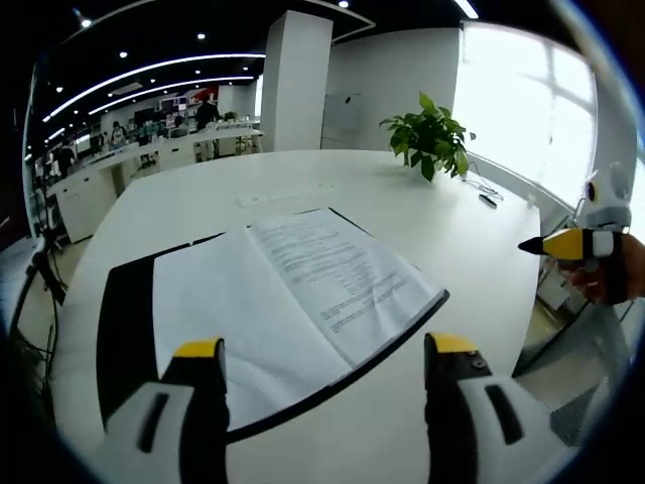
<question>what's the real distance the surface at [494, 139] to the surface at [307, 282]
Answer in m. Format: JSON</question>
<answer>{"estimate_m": 2.5}</answer>
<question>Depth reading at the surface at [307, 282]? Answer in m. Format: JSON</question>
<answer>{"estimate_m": 0.3}</answer>
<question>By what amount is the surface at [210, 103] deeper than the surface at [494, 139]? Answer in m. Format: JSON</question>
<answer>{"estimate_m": 1.7}</answer>
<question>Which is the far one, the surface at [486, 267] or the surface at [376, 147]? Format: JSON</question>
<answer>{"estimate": "surface at [376, 147]"}</answer>
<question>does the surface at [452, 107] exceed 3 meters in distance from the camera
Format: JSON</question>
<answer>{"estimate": false}</answer>
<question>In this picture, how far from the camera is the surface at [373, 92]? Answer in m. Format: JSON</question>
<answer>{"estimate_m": 2.5}</answer>
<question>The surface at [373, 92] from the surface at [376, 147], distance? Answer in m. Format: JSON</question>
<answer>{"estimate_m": 0.9}</answer>
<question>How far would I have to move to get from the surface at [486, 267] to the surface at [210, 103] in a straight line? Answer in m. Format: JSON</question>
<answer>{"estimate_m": 4.8}</answer>
